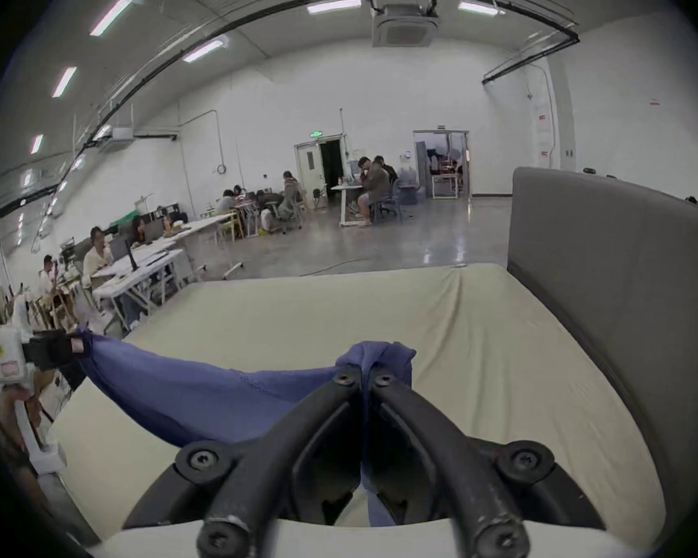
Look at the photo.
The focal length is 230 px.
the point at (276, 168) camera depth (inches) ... 249.2
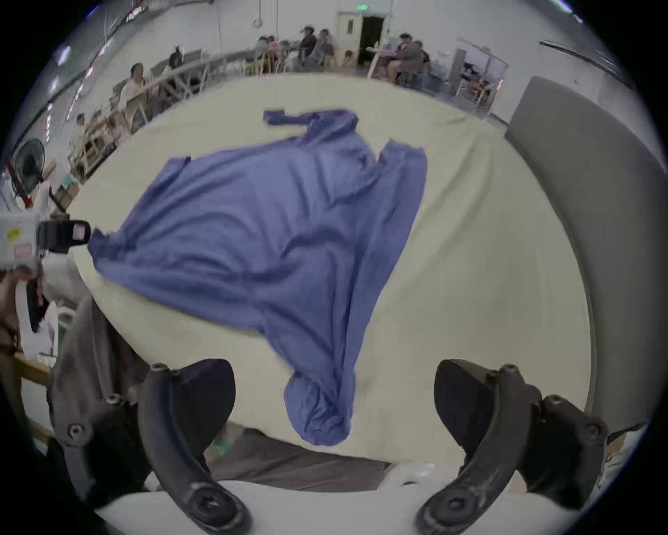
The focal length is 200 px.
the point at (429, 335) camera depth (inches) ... 7.6
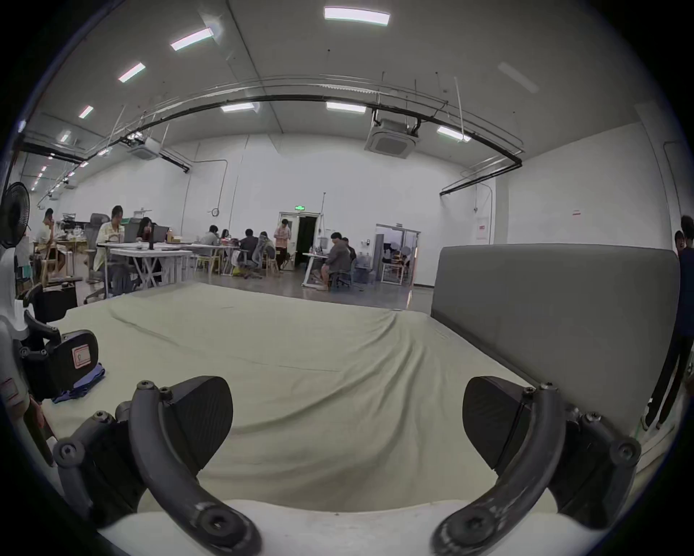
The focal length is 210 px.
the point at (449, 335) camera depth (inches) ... 39.5
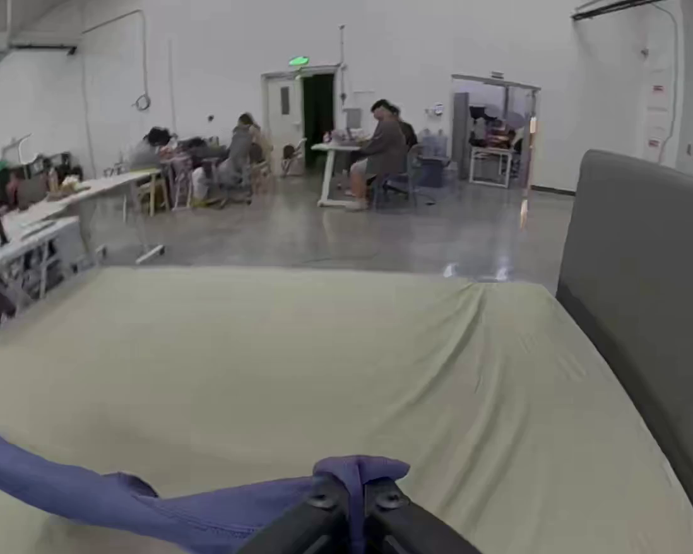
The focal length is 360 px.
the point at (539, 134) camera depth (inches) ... 238.9
